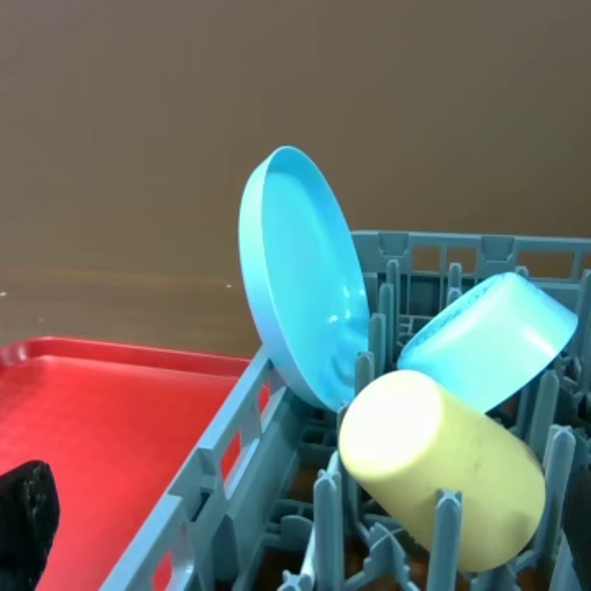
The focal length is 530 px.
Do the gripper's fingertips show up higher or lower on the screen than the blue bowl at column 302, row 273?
Lower
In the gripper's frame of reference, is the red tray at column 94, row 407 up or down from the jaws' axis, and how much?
0.199 m down
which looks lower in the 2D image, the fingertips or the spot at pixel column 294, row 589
The spot at pixel column 294, row 589
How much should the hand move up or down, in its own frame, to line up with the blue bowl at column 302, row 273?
0.083 m down
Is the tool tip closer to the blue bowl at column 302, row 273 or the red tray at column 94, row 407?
The blue bowl
